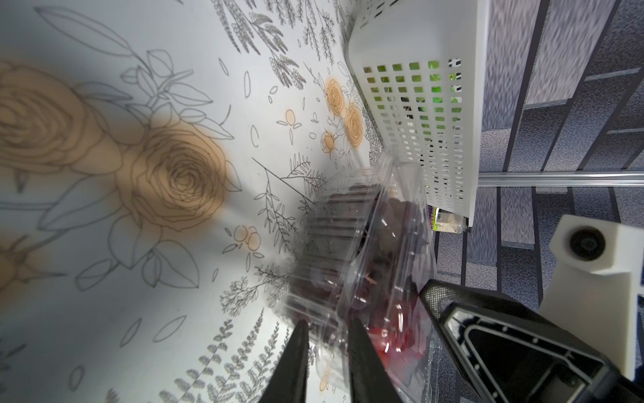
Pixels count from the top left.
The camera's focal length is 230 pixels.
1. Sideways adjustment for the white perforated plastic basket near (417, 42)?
right: 6.3 cm
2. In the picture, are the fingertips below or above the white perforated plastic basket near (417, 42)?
below
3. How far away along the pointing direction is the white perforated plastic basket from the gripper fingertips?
about 12.3 cm
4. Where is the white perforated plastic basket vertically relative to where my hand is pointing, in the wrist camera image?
up: 10.8 cm
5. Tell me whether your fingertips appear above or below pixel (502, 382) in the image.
above
